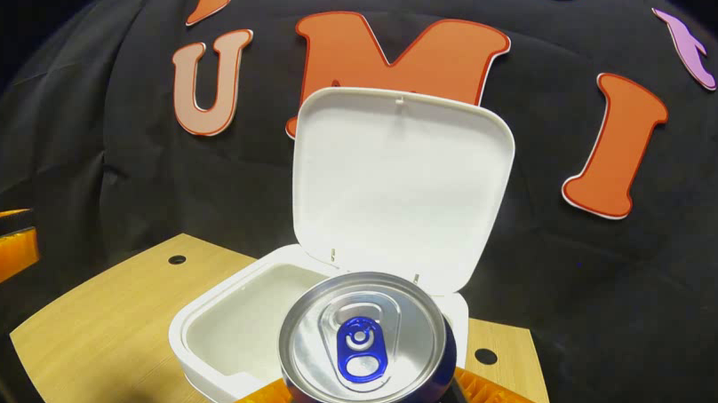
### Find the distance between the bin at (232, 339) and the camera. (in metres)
0.190m.

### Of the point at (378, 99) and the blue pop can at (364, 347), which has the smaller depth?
The blue pop can at (364, 347) is closer to the camera.

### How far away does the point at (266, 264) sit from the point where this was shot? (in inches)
Around 9.5in.

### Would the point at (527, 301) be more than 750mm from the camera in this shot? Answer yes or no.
no

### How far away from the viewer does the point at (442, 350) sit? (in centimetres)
About 8.1cm.

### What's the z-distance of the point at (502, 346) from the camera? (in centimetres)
44.7cm, roughly.

